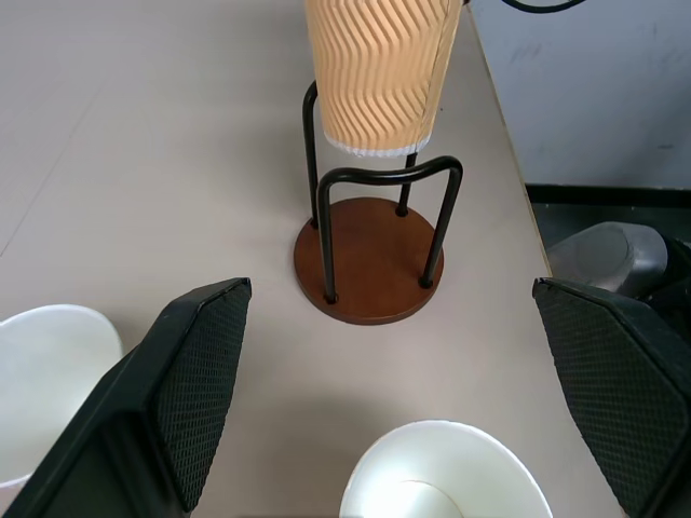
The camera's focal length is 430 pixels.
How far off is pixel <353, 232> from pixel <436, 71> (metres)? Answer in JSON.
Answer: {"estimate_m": 0.142}
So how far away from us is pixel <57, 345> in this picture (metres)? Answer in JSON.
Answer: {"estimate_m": 0.196}
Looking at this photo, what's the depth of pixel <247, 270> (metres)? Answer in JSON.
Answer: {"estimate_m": 0.296}
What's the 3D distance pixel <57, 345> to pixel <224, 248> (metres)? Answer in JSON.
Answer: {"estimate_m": 0.128}
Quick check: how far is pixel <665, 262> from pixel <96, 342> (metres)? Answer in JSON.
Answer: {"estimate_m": 0.479}
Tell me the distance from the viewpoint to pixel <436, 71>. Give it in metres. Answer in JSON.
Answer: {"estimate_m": 0.180}
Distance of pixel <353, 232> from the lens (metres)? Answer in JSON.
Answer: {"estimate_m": 0.304}
